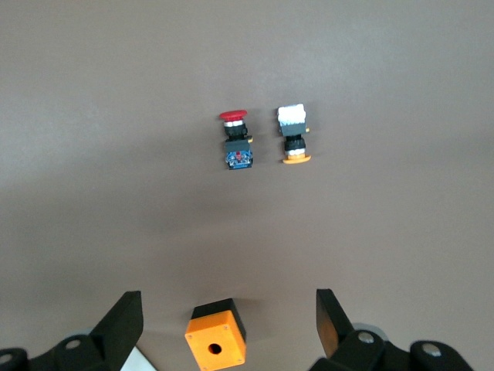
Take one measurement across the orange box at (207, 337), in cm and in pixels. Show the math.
True span ≈ 9.5 cm
Edges: (187, 343), (244, 329)
Apparent span = √((244 - 187)² + (343 - 329)²) = 59 px
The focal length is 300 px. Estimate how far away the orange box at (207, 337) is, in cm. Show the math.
Distance = focal length × true span / apparent span = 300 × 9.5 / 59 = 48.3 cm
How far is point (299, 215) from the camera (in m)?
0.46
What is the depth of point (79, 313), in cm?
52.6
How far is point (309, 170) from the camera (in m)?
0.44
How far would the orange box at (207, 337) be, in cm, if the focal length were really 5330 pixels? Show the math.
Distance = focal length × true span / apparent span = 5330 × 9.5 / 59 = 858.2 cm
